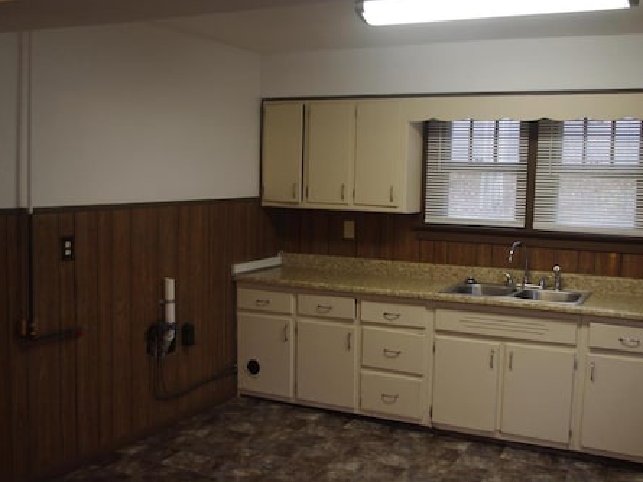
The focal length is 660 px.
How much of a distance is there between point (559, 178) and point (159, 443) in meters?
2.93

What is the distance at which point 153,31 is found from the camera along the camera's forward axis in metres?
3.93

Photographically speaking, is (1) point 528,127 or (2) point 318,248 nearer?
(1) point 528,127

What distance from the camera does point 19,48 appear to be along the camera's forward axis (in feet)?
10.3

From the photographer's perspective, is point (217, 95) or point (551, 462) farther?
point (217, 95)

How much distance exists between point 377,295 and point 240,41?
188 centimetres

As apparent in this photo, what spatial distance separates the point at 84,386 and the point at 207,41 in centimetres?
225

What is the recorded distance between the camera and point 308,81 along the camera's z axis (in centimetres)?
472

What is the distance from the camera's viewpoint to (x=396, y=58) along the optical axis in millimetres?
4401

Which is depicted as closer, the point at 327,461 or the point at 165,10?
the point at 165,10

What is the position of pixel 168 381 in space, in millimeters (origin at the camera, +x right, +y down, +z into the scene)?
(-934, 862, 4146)

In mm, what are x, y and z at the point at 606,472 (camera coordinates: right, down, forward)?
(1558, 1270, 3555)

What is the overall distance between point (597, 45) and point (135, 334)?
318 cm

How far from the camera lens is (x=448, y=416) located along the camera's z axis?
4.01 metres

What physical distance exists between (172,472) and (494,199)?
2580 millimetres

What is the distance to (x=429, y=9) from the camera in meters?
3.23

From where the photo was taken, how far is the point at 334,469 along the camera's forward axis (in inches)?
142

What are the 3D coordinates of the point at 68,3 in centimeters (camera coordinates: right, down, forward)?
(-71, -67, 192)

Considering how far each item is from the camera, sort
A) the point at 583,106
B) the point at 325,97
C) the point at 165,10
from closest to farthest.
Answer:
the point at 165,10
the point at 583,106
the point at 325,97

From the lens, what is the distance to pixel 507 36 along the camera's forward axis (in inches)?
155

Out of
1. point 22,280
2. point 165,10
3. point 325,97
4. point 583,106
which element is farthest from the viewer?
point 325,97

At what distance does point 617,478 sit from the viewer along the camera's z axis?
3487 millimetres

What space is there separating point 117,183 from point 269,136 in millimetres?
1388
